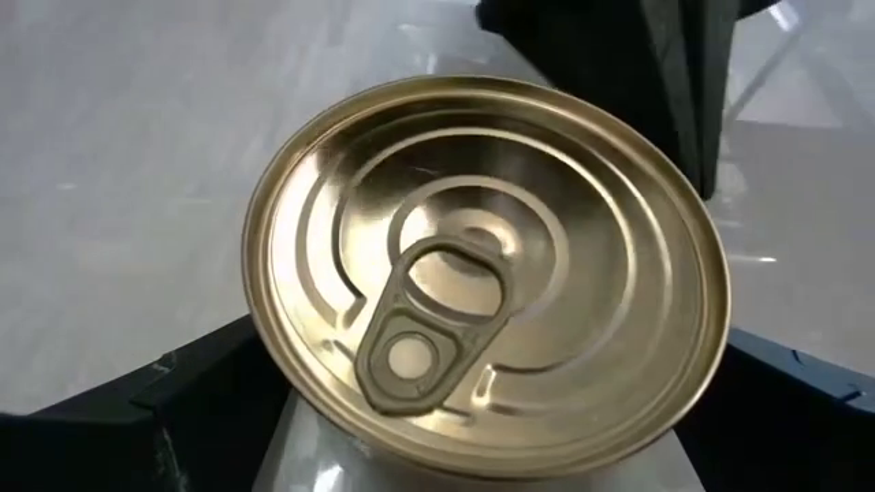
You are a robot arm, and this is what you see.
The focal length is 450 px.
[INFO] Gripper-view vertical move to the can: up
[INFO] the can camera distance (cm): 8
